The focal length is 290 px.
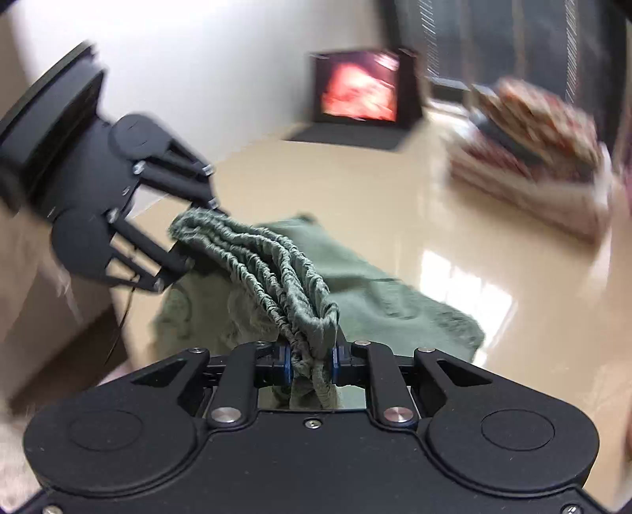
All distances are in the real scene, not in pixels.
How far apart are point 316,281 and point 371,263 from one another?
0.735 ft

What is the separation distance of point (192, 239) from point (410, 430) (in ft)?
0.53

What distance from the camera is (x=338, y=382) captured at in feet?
0.30

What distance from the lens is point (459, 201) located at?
15.19 inches

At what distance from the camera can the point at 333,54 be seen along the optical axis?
0.56 meters

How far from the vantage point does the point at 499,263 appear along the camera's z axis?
0.30 meters

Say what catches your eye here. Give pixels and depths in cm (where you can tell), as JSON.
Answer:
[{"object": "dark tablet", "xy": [362, 93], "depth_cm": 56.1}, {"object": "green garment", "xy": [375, 301]}, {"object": "glossy cream tabletop", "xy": [395, 198], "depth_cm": 41.9}, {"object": "band", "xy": [269, 261]}]

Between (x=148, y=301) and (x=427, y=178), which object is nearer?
(x=148, y=301)

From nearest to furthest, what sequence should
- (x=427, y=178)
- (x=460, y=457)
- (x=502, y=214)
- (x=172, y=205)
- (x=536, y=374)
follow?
(x=460, y=457) → (x=536, y=374) → (x=502, y=214) → (x=427, y=178) → (x=172, y=205)

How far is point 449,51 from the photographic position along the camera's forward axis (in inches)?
19.85

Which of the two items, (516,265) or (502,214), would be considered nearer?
(516,265)

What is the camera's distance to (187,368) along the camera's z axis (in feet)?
0.24

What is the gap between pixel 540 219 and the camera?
0.32m

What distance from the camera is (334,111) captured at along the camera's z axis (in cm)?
62.6

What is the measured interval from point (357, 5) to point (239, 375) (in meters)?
0.93

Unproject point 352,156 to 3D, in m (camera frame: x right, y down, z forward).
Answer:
(0.077, -0.187, 0.531)

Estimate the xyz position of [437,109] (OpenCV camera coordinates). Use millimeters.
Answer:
(324, -378, 646)

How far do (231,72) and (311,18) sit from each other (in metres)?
0.28
